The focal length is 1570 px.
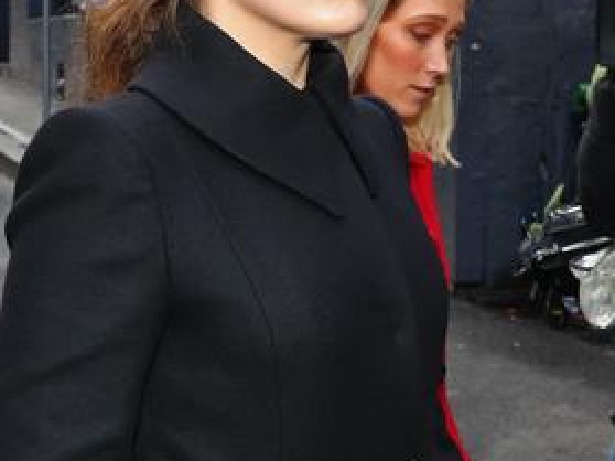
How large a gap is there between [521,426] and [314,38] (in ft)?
16.0

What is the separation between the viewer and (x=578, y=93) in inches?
365

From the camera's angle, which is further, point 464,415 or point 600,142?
point 464,415

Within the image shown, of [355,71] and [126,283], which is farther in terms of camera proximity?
[355,71]

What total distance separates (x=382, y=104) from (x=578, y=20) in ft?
24.6

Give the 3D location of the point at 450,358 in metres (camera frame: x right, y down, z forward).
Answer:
(0.71, 0.64, 7.79)

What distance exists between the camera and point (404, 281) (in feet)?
6.17

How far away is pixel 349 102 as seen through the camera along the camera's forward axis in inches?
78.9

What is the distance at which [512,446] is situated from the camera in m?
6.28

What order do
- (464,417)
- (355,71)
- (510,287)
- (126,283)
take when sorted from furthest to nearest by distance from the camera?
(510,287) → (464,417) → (355,71) → (126,283)

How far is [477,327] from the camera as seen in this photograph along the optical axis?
8.54 metres

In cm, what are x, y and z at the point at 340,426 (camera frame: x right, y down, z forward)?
(4, 22, 176)

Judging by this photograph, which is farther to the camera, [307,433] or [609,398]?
[609,398]

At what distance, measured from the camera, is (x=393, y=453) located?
183 cm

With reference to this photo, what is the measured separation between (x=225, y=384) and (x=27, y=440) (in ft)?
0.73

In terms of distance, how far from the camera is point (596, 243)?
360cm

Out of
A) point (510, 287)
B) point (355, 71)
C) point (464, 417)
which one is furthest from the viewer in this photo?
point (510, 287)

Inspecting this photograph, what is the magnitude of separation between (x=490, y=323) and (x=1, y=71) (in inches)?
763

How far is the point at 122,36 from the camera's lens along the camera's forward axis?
1959 mm

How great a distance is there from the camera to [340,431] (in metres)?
1.77

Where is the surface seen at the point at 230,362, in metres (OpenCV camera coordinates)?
(-0.08, 0.14, 1.71)

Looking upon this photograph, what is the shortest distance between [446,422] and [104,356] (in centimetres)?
68

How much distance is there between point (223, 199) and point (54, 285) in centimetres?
21
